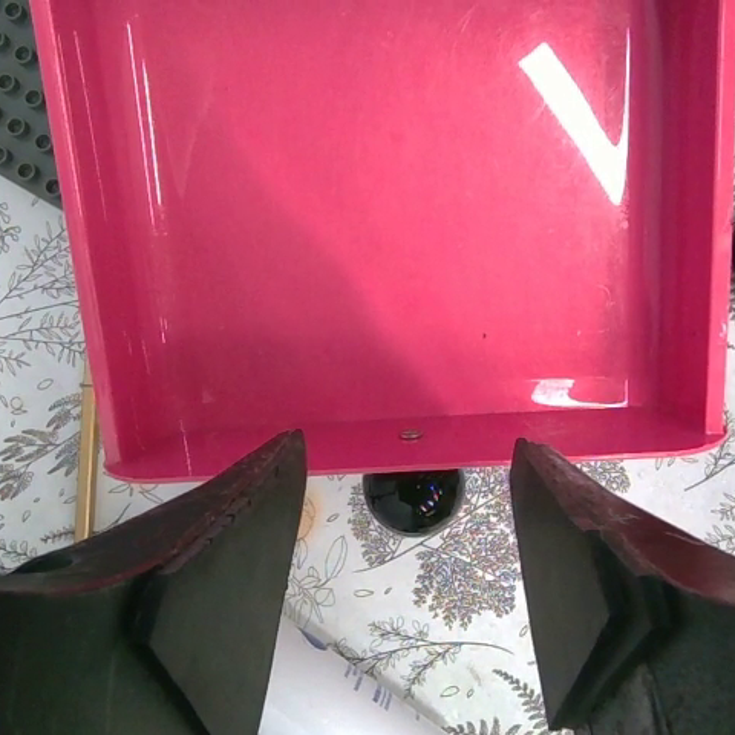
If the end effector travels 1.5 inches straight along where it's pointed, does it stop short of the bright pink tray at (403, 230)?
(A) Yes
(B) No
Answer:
(A)
